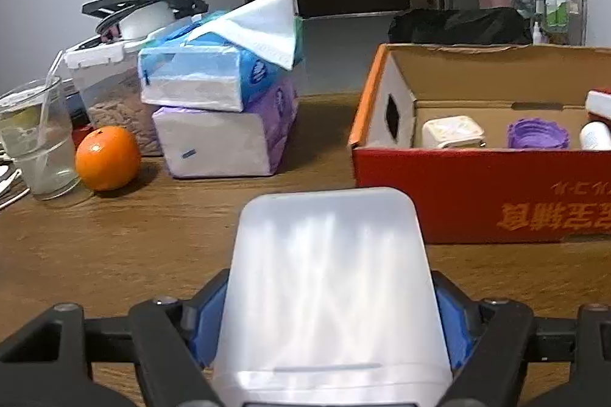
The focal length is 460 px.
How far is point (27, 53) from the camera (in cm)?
272.9
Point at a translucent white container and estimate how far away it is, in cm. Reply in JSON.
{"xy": [329, 309], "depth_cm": 11.7}
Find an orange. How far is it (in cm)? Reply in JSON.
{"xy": [106, 159], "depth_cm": 37.2}
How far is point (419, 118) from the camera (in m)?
0.448
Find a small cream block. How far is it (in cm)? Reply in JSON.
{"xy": [451, 131], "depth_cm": 34.7}
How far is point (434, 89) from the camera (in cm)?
46.2
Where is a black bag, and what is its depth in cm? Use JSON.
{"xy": [427, 27], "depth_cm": 141.1}
